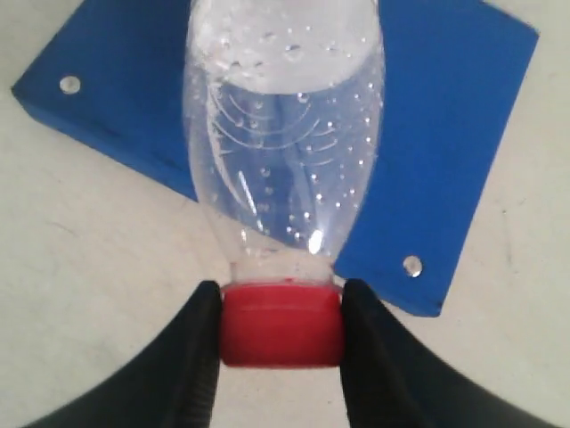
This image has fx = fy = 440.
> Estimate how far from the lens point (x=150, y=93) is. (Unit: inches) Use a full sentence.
Point (x=150, y=93) sits 7.0 in from the camera.
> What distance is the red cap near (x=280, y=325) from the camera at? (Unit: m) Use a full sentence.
The distance from the camera to the red cap near (x=280, y=325) is 0.100 m.
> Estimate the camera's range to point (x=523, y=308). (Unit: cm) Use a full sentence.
Along the camera's viewing axis, point (x=523, y=308) is 20.9 cm out.
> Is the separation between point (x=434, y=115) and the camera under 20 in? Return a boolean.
true
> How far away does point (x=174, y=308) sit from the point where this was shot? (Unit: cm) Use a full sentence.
Measured from the camera, point (x=174, y=308) is 19.0 cm away.
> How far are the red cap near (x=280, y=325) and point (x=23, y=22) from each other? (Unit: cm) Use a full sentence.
The real-world distance between the red cap near (x=280, y=325) and point (x=23, y=22) is approximately 19.5 cm.
